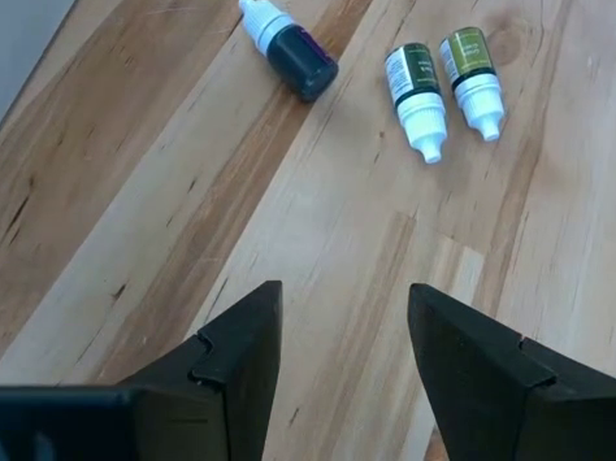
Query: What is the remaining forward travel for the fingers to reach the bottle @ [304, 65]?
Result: 7.8 cm.
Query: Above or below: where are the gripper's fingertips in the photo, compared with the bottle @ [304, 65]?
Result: Below.
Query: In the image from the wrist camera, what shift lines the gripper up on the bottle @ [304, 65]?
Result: Left by 1.5 cm, then up by 6.0 cm.
